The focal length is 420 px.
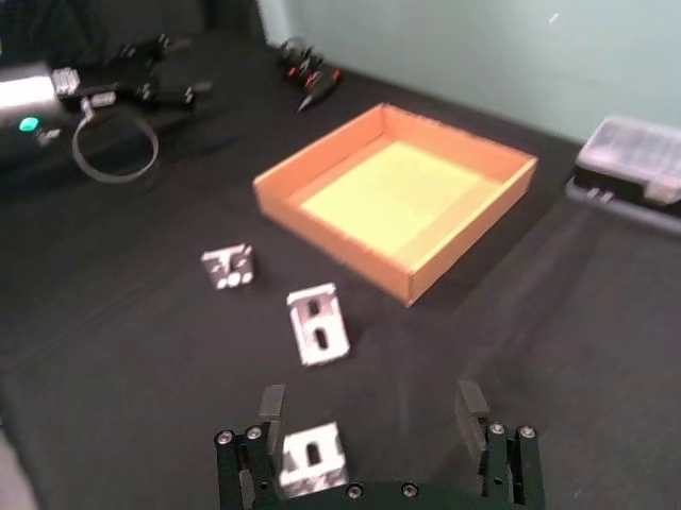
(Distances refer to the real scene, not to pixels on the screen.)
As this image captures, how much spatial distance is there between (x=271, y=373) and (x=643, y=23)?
2.352ft

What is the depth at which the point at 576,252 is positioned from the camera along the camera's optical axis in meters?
0.376

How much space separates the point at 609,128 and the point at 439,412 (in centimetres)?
34.7

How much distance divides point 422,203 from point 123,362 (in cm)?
31.2

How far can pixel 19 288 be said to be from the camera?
39.8 centimetres

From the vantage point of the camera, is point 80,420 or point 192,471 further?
point 80,420

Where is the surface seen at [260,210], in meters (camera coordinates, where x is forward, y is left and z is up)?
(0.451, 0.085, 0.048)

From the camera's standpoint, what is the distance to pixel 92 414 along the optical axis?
0.302 metres

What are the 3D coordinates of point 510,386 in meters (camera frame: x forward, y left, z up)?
(0.293, -0.120, -0.092)

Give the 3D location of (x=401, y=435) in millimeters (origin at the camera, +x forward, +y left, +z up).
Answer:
(275, -41, -118)

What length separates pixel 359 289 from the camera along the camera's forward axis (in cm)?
36.4

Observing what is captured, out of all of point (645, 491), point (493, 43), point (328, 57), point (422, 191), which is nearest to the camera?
point (645, 491)

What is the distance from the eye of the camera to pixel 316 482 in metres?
0.230

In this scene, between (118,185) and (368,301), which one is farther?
(118,185)

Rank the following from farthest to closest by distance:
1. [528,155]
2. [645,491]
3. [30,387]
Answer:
[528,155]
[30,387]
[645,491]

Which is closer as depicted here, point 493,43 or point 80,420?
point 80,420

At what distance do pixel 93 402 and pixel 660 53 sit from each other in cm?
82.9

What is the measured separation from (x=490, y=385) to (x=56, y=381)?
0.328 metres

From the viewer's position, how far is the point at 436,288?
0.358m

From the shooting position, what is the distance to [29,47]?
2.571ft

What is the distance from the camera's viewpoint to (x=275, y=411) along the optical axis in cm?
14.6

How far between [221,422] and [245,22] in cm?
102.9

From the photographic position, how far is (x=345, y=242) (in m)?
0.361
